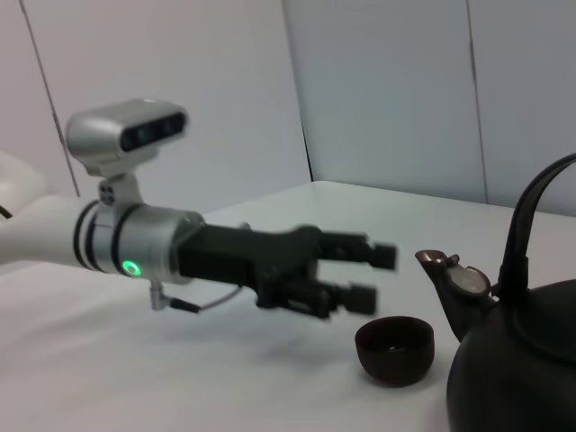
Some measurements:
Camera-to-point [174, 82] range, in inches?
33.2
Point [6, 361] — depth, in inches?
19.4
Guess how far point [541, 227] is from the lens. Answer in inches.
23.2
